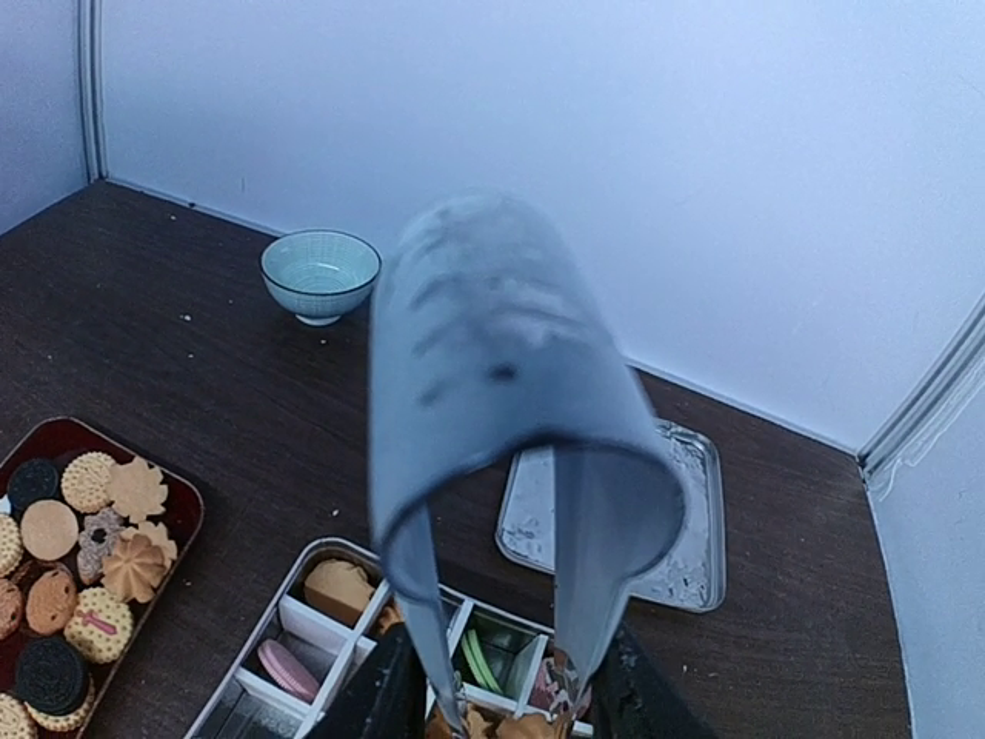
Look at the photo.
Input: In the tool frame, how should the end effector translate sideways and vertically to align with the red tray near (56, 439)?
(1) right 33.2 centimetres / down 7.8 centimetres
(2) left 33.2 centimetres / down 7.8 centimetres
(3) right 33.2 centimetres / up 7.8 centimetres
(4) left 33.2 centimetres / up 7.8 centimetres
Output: 2
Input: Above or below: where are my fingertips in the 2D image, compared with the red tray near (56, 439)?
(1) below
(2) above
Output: 1
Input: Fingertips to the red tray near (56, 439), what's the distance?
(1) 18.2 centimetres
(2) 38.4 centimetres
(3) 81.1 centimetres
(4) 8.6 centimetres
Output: 2
